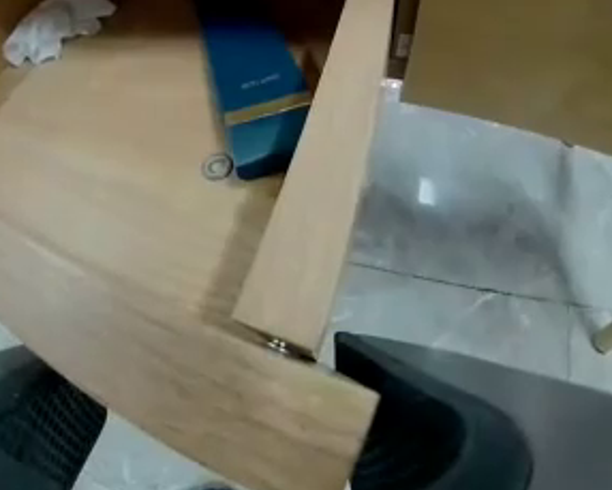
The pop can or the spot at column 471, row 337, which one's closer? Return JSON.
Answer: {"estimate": null}
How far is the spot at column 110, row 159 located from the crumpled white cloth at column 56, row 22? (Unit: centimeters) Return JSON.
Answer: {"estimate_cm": 19}
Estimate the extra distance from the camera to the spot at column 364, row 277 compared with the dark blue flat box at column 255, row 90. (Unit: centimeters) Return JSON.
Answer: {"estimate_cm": 34}
